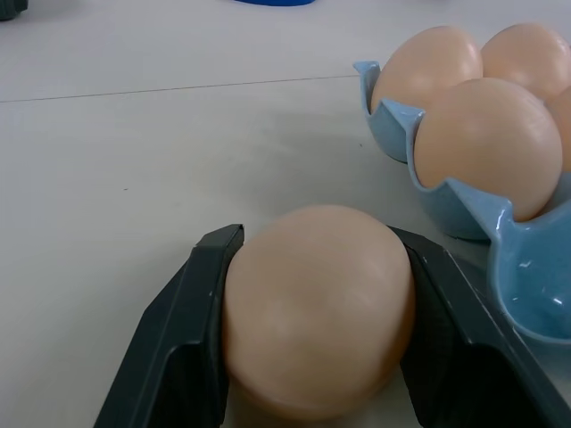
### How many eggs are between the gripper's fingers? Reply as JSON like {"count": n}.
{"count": 1}

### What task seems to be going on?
Moving eggs to or from a holder

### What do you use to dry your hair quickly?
A hair dryer

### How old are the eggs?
I can't tell the eggs' age from the photo.

### Please give distance of the spot at (552, 265) from the egg at (318, 308). Round it.
0.06m

### Which one's nearer, the spot at (302, 324) or the spot at (409, 81)?
the spot at (302, 324)

### Please determine how far apart the spot at (302, 324) and the spot at (506, 86) are. Round it.
0.09m

### depth from camera for the egg at (318, 308)
Round it.
0.06m

